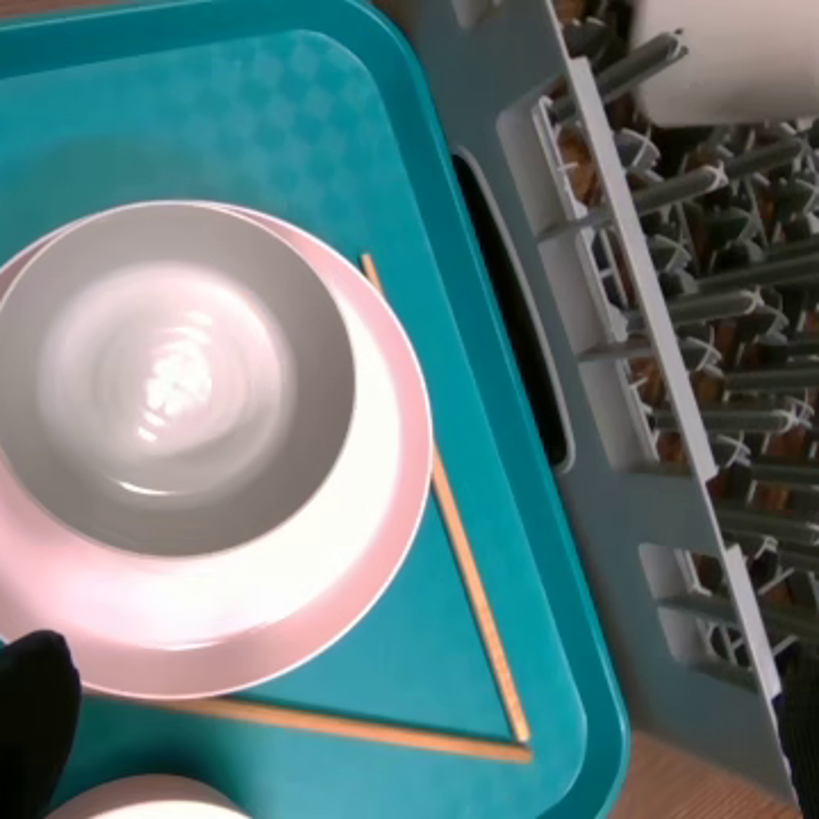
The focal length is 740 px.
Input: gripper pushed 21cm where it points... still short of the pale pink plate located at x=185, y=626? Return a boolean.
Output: False
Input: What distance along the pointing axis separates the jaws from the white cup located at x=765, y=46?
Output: 24.5cm more.
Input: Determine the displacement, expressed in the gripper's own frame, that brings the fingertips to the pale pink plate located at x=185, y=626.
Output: Using the gripper's own axes, the move from the fingertips to the pale pink plate located at x=185, y=626 is 9.7cm to the left, 13.1cm down and 15.2cm forward.
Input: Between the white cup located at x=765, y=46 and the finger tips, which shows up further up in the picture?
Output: The white cup located at x=765, y=46 is further up in the picture.
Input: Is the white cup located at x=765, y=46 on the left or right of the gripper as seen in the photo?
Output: The white cup located at x=765, y=46? right.
